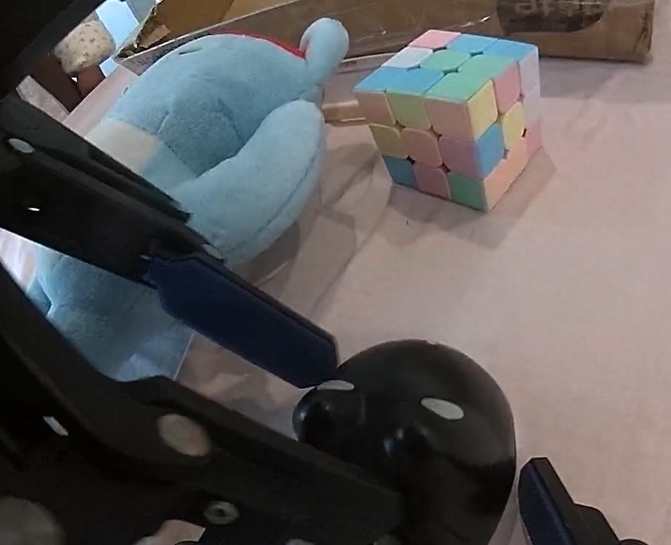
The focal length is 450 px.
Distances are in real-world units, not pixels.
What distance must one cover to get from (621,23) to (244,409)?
0.909ft

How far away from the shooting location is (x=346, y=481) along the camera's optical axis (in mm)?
72

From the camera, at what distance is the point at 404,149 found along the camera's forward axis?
0.182 m

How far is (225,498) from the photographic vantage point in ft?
0.195

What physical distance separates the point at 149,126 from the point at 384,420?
15.5 cm

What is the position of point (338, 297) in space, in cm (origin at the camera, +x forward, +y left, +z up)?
(17.5, -0.1, -1.0)

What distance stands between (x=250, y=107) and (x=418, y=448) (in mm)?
153

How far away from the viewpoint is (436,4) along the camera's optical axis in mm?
226

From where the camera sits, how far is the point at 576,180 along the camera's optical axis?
6.63 inches

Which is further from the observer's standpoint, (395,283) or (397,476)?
(395,283)

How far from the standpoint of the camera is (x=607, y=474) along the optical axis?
0.099 m

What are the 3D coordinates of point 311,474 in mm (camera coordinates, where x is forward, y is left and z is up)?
(69, 5, -33)

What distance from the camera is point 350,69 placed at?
0.303 meters

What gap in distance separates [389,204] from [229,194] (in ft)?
0.236

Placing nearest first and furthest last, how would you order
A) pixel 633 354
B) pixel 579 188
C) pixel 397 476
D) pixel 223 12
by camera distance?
pixel 397 476, pixel 633 354, pixel 579 188, pixel 223 12

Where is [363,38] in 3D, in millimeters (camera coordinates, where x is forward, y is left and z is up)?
(273, -13, 159)

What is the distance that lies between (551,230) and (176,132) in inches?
6.12

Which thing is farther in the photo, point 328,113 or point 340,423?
point 328,113

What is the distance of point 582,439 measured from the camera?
108 millimetres

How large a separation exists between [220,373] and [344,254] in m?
0.071

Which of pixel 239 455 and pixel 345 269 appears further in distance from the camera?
pixel 345 269

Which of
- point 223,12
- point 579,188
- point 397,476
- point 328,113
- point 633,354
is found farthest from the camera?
point 223,12

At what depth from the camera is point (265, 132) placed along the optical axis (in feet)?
0.569
